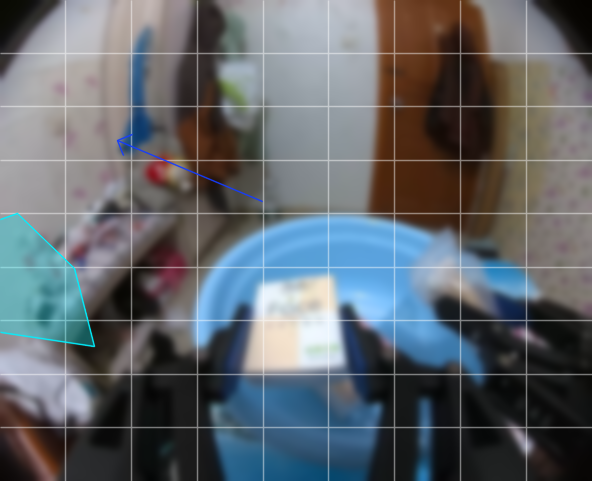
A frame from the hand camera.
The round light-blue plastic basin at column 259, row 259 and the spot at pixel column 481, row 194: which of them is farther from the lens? The farther one is the spot at pixel column 481, row 194.
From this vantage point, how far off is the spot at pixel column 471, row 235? Maybe 136.0 cm.
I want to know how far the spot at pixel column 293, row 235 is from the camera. 23.9 cm, roughly.
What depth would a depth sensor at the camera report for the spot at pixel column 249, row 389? That's 9.8 cm.
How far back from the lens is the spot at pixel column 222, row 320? Approximately 14.5 cm.
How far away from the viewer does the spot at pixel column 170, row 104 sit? The spot at pixel column 170, row 104 sits about 64.2 cm away.
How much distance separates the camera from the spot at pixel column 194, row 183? 82.8 cm from the camera.
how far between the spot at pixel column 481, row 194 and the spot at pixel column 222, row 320 Best guess: 180.6 cm.
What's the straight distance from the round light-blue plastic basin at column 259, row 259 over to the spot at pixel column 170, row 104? 83.9 cm
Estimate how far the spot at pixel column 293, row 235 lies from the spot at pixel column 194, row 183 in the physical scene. Just about 75.9 cm.
